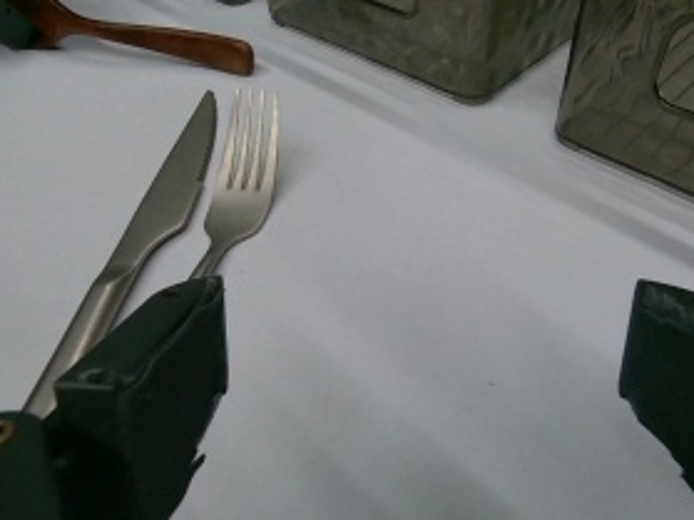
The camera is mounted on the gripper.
Question: Report the depth value at the knife at [157, 210].
a: 20.8 centimeters
b: 73.8 centimeters
c: 11.0 centimeters
d: 39.2 centimeters
Answer: a

Question: i need the depth for the spot at [491, 58]
a: 97.8 centimeters
b: 22.6 centimeters
c: 47.0 centimeters
Answer: b

Question: Which is closest to the camera between the spot at [680, 312] and the spot at [317, 277]?
a: the spot at [317, 277]
b: the spot at [680, 312]
Answer: b

Question: Which is the far one, the spot at [8, 23] or the spot at [548, 135]?
a: the spot at [548, 135]
b: the spot at [8, 23]
Answer: b

